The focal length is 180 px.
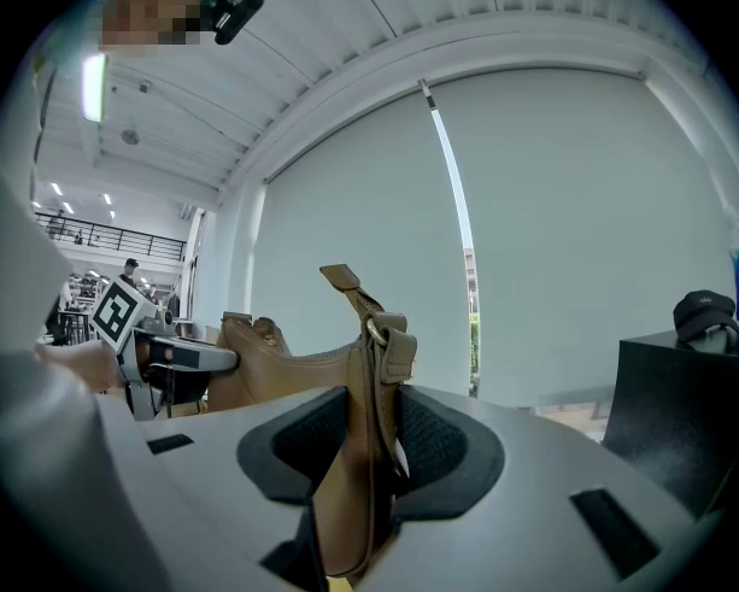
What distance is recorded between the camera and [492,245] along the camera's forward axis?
0.576 metres

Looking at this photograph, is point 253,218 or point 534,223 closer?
point 534,223

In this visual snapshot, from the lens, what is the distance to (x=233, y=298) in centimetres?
139.0

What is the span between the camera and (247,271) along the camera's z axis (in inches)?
59.05

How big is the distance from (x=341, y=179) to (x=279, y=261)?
74.0 centimetres

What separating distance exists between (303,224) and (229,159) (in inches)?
63.31

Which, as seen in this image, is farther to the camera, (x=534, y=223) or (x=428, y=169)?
(x=428, y=169)

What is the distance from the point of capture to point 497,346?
54.5 centimetres

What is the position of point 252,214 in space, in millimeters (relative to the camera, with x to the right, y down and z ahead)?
(-1154, -804, 1532)

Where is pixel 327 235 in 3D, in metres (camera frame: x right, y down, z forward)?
(-0.250, -0.356, 1.031)

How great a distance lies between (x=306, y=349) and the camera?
1.059 m

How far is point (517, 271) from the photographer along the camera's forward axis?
524 mm

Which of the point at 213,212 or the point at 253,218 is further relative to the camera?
the point at 213,212

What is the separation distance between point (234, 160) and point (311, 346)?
7.490ft

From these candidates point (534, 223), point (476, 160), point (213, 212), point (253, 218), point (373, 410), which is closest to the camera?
point (373, 410)

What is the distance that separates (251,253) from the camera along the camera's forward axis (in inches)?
60.21

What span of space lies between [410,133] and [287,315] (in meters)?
1.351

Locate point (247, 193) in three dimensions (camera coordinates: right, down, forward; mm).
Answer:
(-1220, -1019, 1484)

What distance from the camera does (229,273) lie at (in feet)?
4.520

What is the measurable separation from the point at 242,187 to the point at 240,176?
10.38 inches

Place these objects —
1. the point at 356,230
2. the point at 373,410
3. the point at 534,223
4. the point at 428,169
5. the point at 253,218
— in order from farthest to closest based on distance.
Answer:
the point at 253,218, the point at 356,230, the point at 428,169, the point at 534,223, the point at 373,410

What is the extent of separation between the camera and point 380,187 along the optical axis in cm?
86.5

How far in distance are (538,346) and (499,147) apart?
2.696ft
